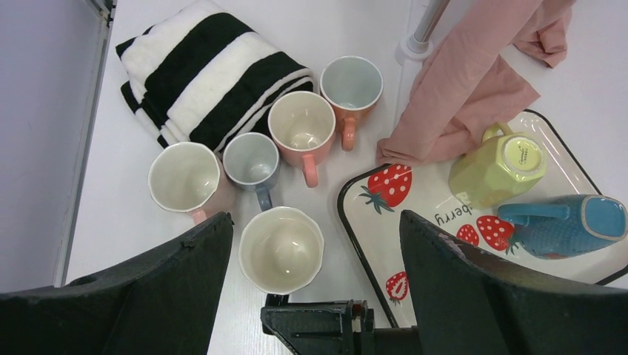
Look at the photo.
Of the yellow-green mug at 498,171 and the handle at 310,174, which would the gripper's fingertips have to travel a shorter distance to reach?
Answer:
the handle
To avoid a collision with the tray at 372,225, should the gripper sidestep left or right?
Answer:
left
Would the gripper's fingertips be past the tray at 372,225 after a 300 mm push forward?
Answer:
yes
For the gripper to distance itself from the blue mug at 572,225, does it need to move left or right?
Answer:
left
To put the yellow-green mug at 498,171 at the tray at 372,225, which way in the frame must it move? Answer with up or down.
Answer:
down
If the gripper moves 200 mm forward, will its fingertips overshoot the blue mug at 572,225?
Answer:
yes
